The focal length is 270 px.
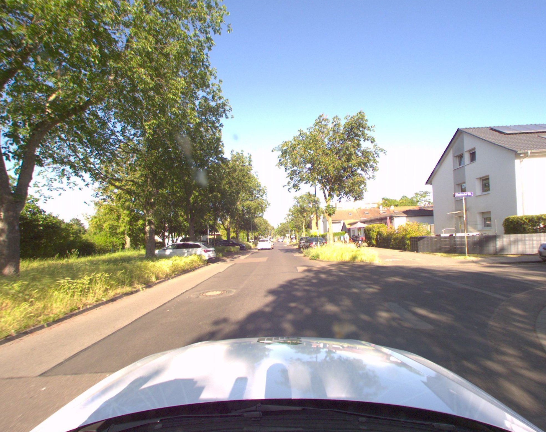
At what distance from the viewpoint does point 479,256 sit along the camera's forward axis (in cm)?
1339

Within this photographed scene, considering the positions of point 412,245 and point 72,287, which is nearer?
point 72,287

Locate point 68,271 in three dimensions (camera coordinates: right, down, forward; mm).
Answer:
(-6365, 1711, 8310)

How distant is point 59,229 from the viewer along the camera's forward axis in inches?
787

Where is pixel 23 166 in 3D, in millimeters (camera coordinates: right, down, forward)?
(-8397, -1607, 9240)

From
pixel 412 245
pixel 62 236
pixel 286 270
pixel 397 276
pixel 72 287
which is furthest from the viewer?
pixel 62 236

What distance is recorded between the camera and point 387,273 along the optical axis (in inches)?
379

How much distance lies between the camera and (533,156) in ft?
60.3

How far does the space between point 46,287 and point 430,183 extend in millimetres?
31957

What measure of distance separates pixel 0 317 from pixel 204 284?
193 inches

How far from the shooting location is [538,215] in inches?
605

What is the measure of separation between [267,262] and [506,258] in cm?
1205

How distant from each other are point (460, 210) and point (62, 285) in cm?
2822

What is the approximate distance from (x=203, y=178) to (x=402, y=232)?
50.4ft

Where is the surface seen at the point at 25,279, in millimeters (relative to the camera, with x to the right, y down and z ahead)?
(-6377, 1622, 6868)

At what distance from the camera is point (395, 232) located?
22.2 metres

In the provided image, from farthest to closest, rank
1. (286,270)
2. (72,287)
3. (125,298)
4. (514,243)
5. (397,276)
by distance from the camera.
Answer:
1. (514,243)
2. (286,270)
3. (397,276)
4. (125,298)
5. (72,287)

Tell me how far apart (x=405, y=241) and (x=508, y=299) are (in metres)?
15.0

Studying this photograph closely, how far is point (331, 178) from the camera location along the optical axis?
62.3 feet

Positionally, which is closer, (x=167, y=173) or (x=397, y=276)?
(x=397, y=276)

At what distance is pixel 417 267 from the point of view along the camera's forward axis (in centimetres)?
1130

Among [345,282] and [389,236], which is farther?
[389,236]

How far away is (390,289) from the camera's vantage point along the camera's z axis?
681 cm
